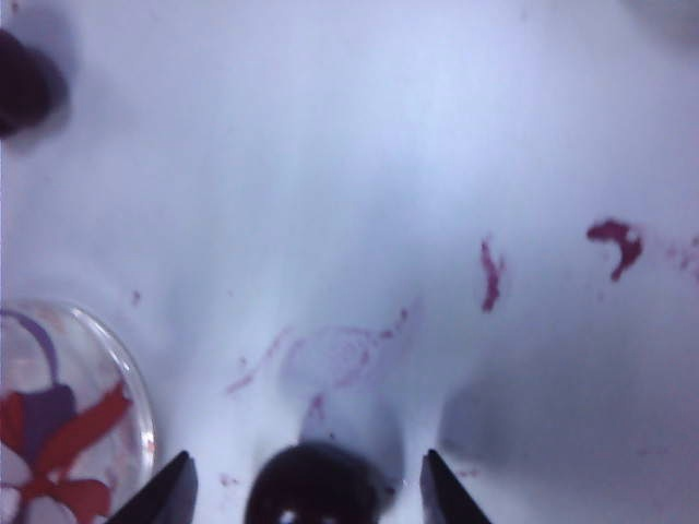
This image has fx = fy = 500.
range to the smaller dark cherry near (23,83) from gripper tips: 5 in.
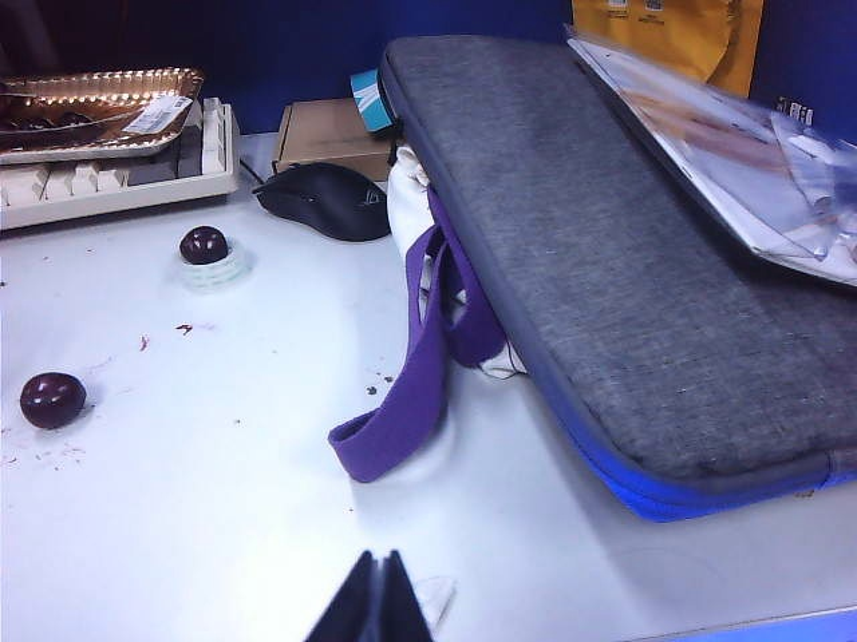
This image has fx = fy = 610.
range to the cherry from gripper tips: 11 in.
